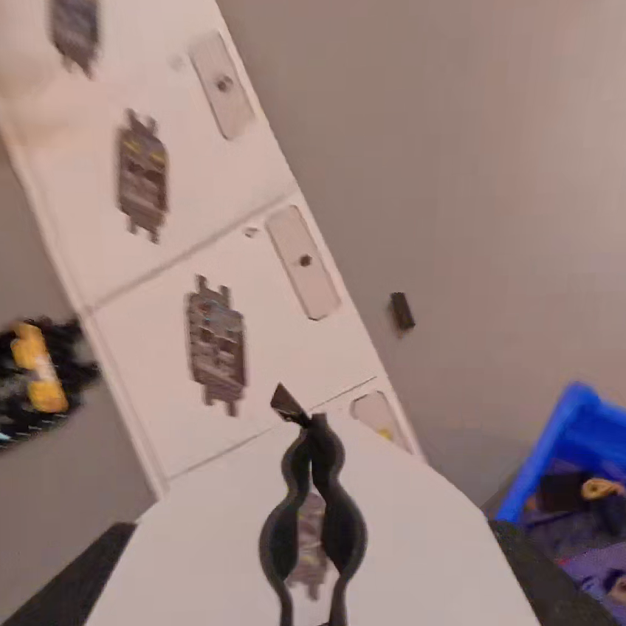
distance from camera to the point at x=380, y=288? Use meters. That's 0.283 meters.
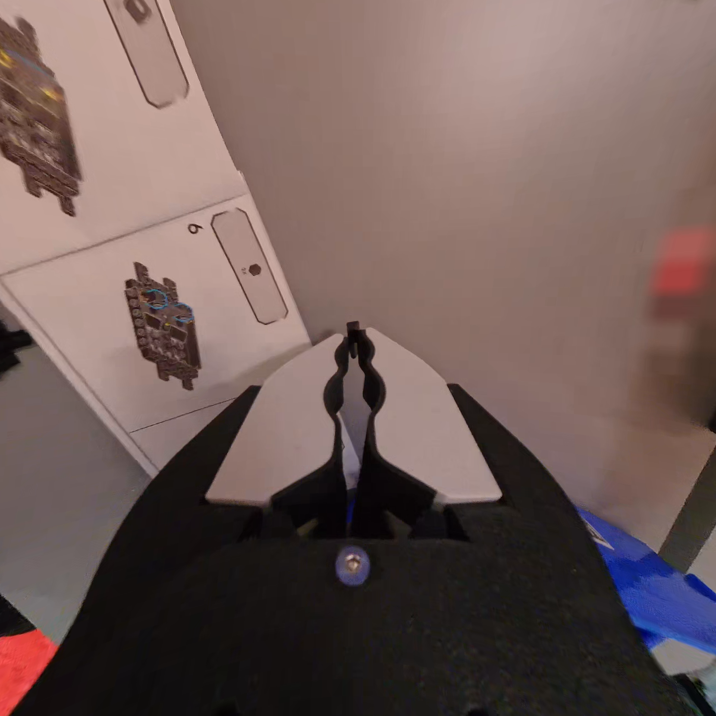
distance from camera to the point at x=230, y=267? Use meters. That's 0.146 meters.
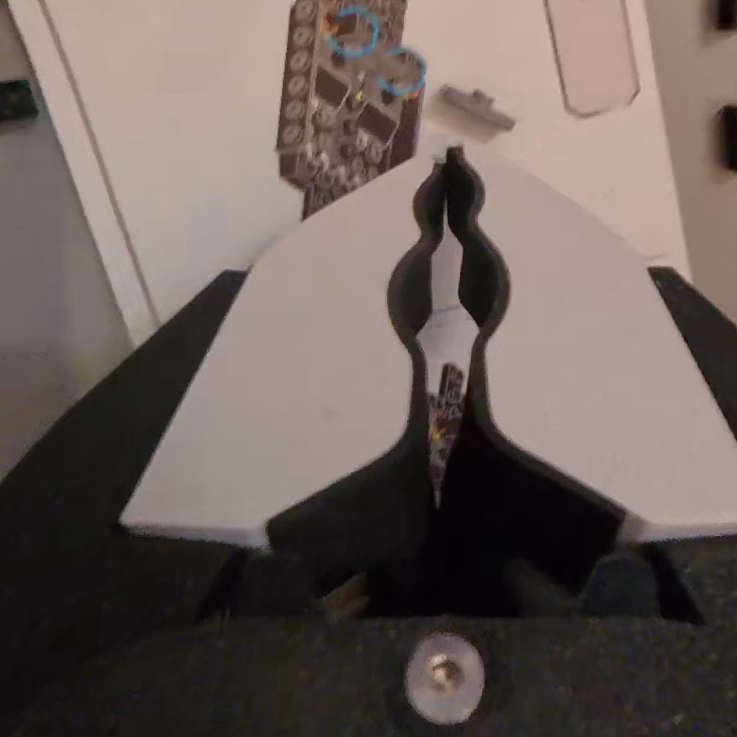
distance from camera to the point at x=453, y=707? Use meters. That's 0.060 meters.
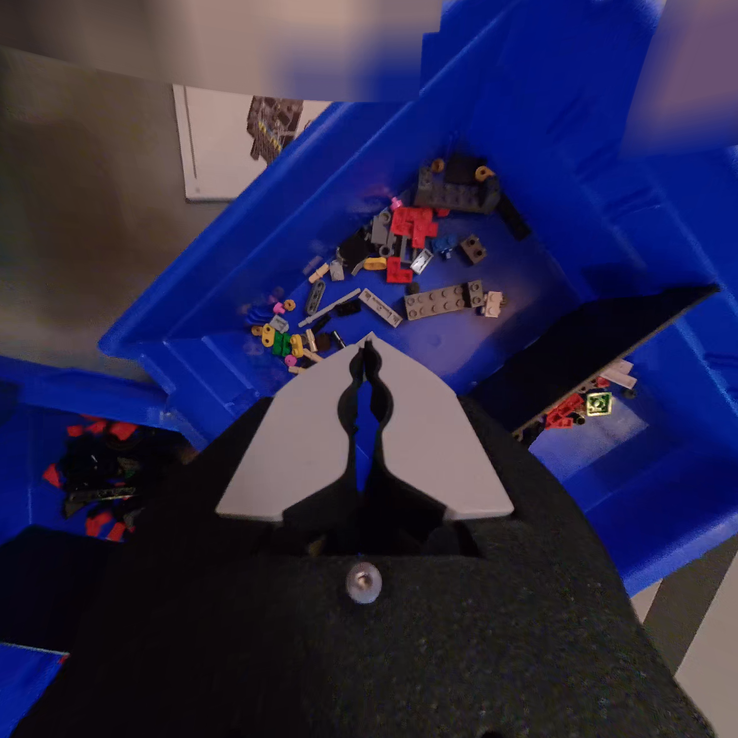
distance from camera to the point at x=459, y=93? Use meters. That's 0.141 meters.
